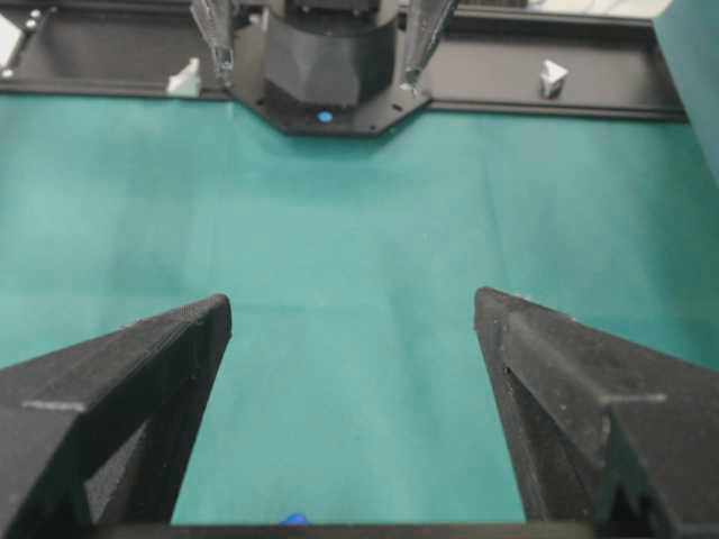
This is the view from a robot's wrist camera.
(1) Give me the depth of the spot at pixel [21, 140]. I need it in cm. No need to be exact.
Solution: Roughly 63 centimetres.
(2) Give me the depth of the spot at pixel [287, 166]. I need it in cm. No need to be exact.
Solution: Roughly 64 centimetres.
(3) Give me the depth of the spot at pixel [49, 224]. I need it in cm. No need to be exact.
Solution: Roughly 57 centimetres.
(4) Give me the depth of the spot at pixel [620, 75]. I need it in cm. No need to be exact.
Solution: Roughly 76 centimetres.
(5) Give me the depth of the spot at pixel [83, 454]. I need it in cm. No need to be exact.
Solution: Roughly 10 centimetres.
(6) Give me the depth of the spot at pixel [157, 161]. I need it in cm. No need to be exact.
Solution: Roughly 63 centimetres.
